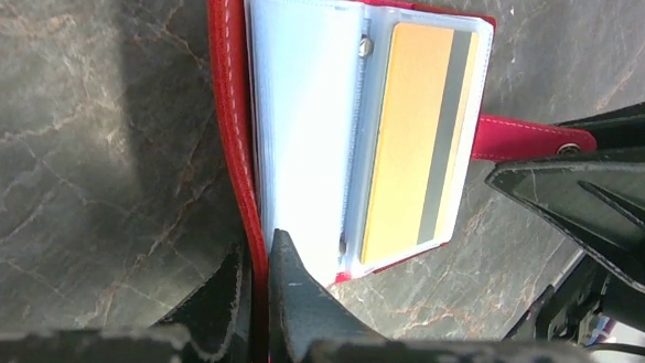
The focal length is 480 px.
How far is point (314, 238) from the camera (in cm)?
15.7
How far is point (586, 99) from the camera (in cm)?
29.4
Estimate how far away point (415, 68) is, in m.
0.163
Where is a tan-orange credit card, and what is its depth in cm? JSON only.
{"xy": [433, 51], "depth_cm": 16.7}
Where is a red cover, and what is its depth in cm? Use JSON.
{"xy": [512, 139], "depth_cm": 20.6}
